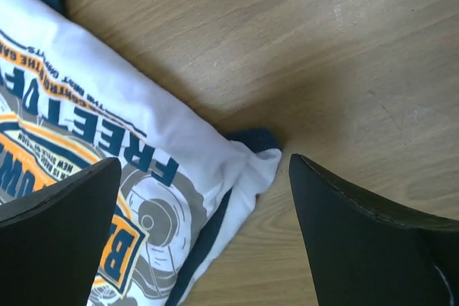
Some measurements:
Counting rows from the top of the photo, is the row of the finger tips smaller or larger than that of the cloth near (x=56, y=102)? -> larger
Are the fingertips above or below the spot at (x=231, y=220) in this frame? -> above
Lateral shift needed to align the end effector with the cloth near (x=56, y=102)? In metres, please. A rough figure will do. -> 0.10 metres to the left
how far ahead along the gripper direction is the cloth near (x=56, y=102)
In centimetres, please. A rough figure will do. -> 6 centimetres
